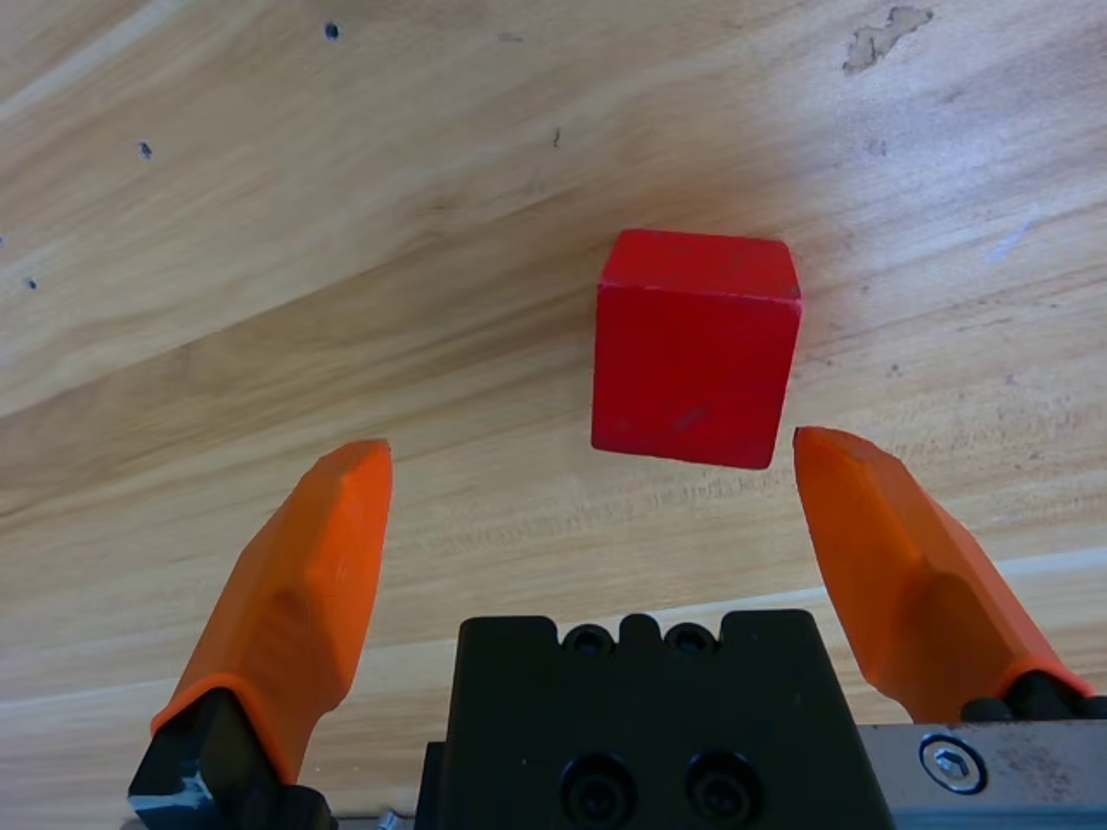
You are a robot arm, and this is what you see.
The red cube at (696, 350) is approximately 39 mm in width.
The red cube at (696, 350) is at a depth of 136 mm.
